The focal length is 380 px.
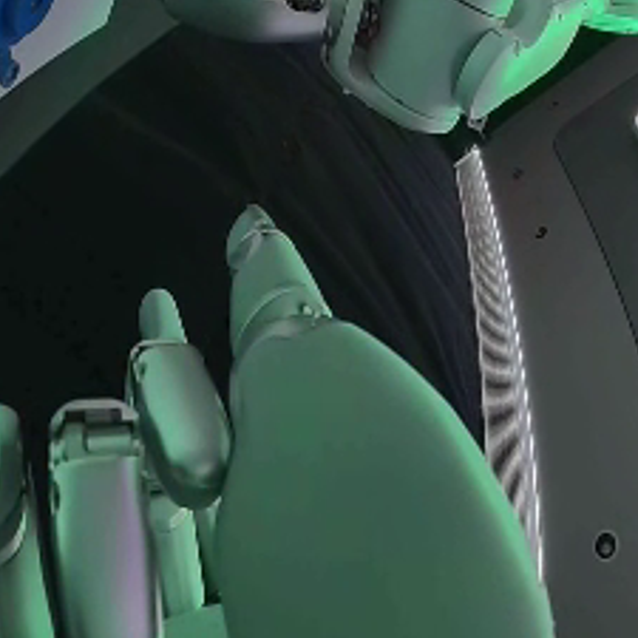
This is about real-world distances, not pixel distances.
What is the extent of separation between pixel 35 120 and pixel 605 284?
2100mm

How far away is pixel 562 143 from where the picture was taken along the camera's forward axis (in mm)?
2284

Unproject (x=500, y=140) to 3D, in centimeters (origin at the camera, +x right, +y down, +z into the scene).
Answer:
(143.5, -113.5, 276.6)

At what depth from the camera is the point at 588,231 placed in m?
1.809

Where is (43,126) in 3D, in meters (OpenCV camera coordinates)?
(-0.287, -0.177, 0.326)

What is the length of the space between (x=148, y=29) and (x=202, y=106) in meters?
0.472

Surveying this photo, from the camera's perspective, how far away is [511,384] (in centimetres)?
166.6

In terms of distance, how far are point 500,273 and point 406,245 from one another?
80.1 cm

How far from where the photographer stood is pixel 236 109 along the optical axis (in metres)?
1.032

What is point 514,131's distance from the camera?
8.897ft

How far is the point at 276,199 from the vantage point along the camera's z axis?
1.016 m

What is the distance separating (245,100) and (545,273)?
1654mm

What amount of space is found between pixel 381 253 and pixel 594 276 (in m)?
1.166

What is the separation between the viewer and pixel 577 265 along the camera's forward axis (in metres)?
1.757

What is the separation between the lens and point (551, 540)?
3.874 ft

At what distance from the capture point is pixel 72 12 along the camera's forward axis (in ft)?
0.760

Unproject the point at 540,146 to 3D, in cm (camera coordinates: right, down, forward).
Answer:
(158.1, -100.4, 243.3)
